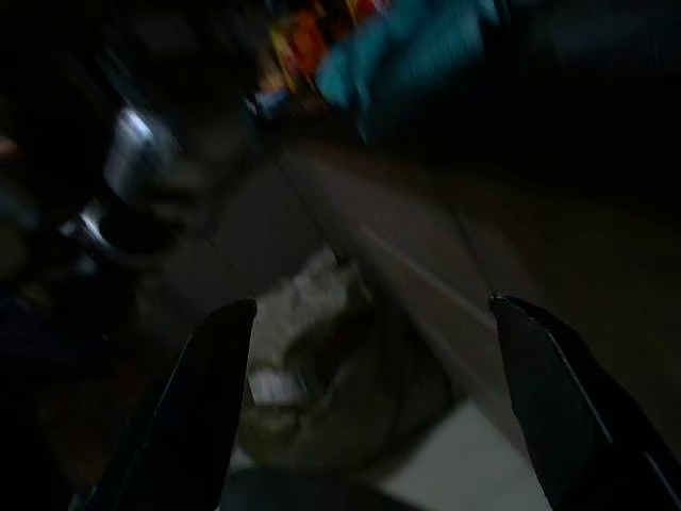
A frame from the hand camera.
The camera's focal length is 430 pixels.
Question: From the camera, how far is the spot at column 452, row 407? Roughly is fine.
Answer: 96 centimetres

Question: Work out whether the spot at column 566, row 412 or the spot at column 451, row 241 is the more distant one.
Answer: The spot at column 451, row 241

Question: Work out how far the spot at column 544, row 434 is from the camera's viewpoint. Roughly is fine.
Answer: 8 centimetres

Question: Which of the spot at column 96, row 231 and the spot at column 112, row 467 is the camera farther from?
Answer: The spot at column 96, row 231

Question: distance the spot at column 112, row 467 and the spot at column 452, row 407
Roughly is fine.
Answer: 100 centimetres

Question: The spot at column 648, row 460 from the spot at column 451, row 241, distance? Roughly is fine.
Answer: 32 centimetres

Question: Is the spot at column 648, row 460 less than 3 centimetres from the camera?
Answer: No

Question: Length of the straight line joining the spot at column 544, row 434 and the spot at column 566, row 412? Roughly is fine.
Answer: 1 centimetre

